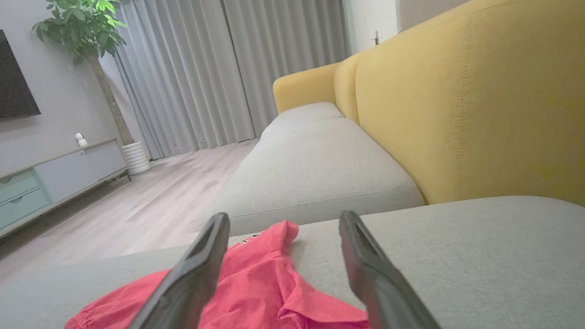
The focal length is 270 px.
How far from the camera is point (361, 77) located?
4.516ft

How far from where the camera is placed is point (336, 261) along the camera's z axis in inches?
13.27

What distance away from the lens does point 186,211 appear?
1.709 m

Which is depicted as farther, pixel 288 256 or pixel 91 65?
pixel 91 65

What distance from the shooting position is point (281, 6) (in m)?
3.548

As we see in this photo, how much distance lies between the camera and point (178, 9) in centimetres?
358.5

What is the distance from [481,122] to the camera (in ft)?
1.677

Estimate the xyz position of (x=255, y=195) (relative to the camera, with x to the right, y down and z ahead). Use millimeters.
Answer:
(-98, 82, 712)

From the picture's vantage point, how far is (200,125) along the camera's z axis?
396.6 cm

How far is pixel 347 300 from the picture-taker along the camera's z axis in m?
0.268

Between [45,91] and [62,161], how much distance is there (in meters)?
0.920

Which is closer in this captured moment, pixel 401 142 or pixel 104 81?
pixel 401 142

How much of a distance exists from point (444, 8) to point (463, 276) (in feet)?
3.957

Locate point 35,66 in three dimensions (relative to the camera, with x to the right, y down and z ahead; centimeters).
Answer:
(-245.5, -94.3, 253.5)

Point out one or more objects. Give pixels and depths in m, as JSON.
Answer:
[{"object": "yellow backrest", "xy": [480, 88], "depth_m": 0.498}]

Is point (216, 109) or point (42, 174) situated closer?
point (42, 174)

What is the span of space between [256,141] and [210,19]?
63.40 inches

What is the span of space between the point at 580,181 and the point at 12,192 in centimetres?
279.7
